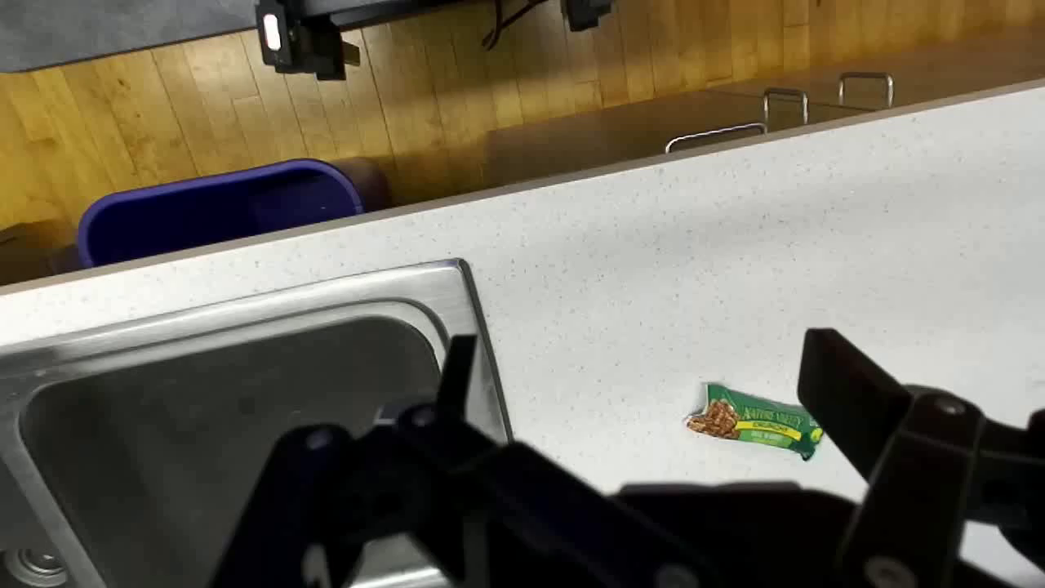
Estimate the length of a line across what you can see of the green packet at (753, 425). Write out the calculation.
Physical size ≈ 4.4 cm
Endpoints: (750, 441), (761, 398)
Size in the image = √((761 - 750)² + (441 - 398)²) = 44 px
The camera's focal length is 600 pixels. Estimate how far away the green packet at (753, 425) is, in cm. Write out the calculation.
Distance from the camera = focal length · physical size / size in the image = 600 · 4.4 / 44 = 60.0 cm
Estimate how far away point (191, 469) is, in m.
0.565
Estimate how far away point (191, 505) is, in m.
0.583
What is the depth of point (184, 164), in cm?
126.7
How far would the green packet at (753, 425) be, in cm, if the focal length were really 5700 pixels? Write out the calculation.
Distance from the camera = focal length · physical size / size in the image = 5700 · 4.4 / 44 = 570.0 cm
